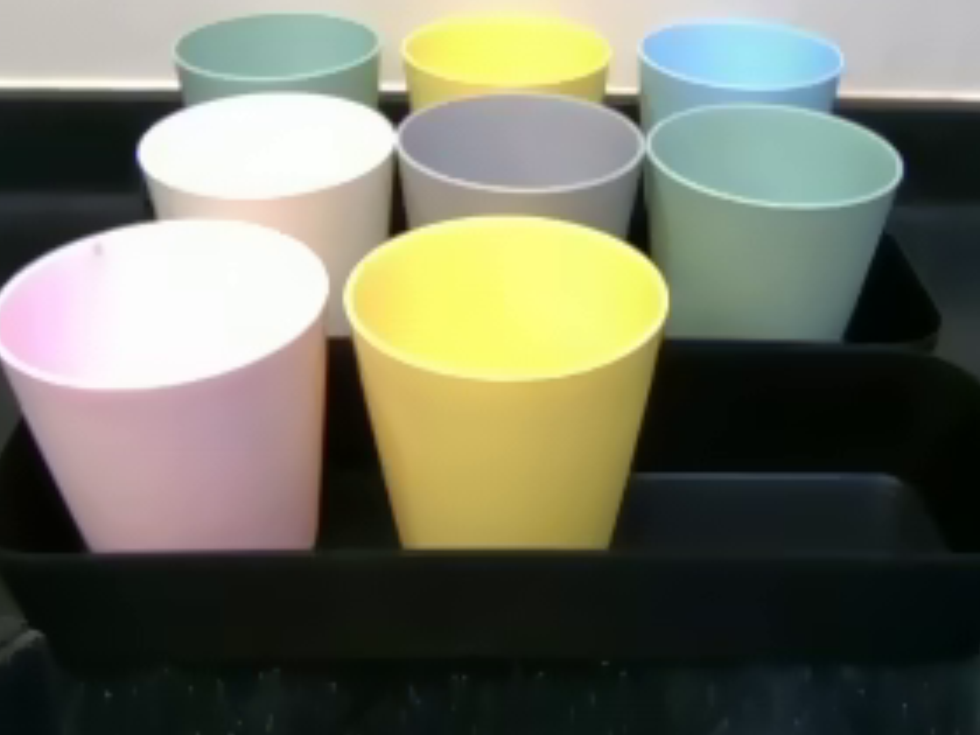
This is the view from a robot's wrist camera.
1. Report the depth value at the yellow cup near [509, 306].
Around 29.4 cm
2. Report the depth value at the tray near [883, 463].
Around 33.8 cm
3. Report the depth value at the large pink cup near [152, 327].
Around 28.0 cm
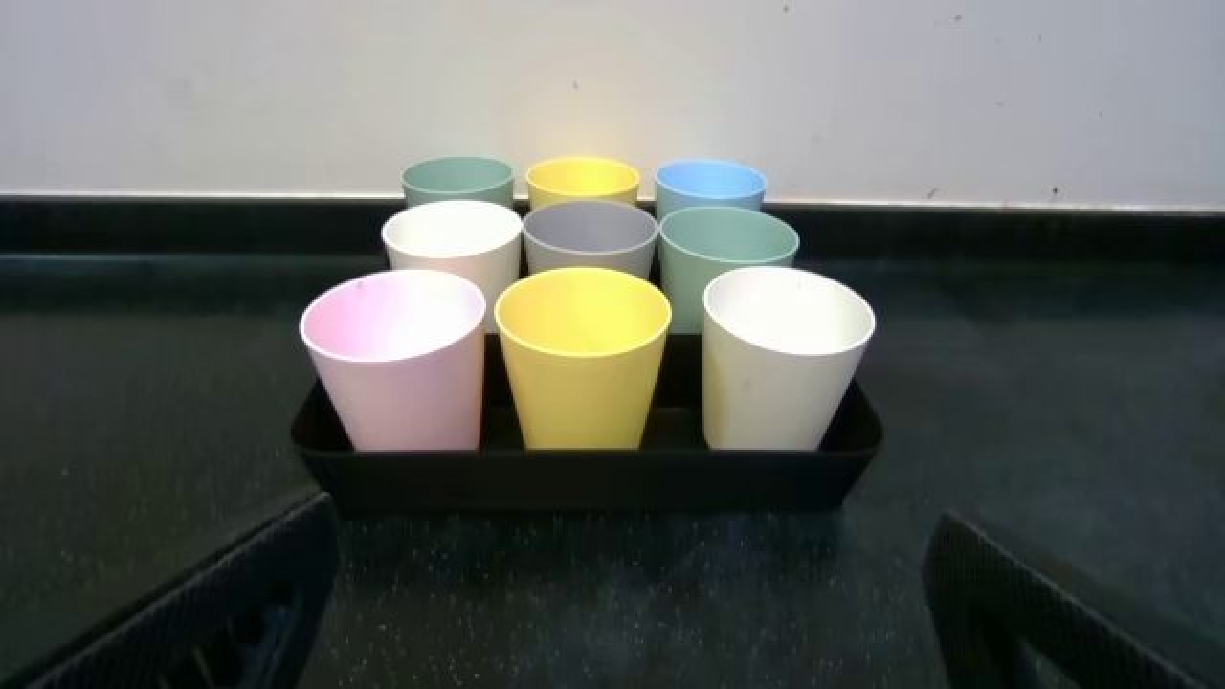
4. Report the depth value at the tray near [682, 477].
Around 26.5 cm
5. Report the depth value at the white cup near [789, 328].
Around 29.5 cm
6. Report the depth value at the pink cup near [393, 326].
Around 28.1 cm
